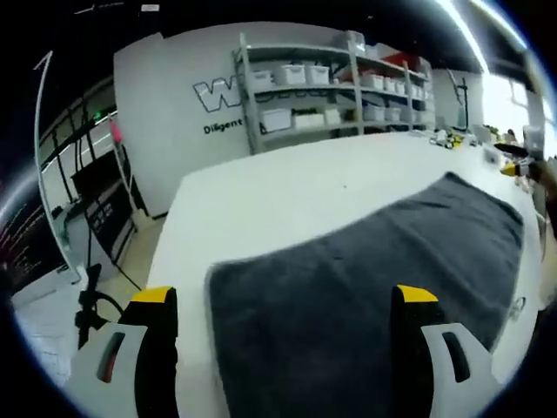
How far away does the white table near (261, 200) sit from the point where this was shot, in mm?
=> 466 mm or so.
I want to know how far the grey towel near (365, 288) is from the camera. Answer in mm.
=> 201 mm.
Who's farther from the camera here, the surface at (304, 364) or the surface at (272, 202)?
=> The surface at (272, 202) sits farther back.
Depth estimate for the surface at (277, 220), please. Answer in mm.
=> Maybe 377 mm.
I want to know how far the surface at (277, 220) is from the grey towel near (365, 288). Answer in mm.
=> roughly 224 mm
What is the depth value of the surface at (345, 316), in mm?
=> The depth is 175 mm.
How far is the surface at (267, 77) from me, looking through this camera, in mm?
=> 2039 mm from the camera.
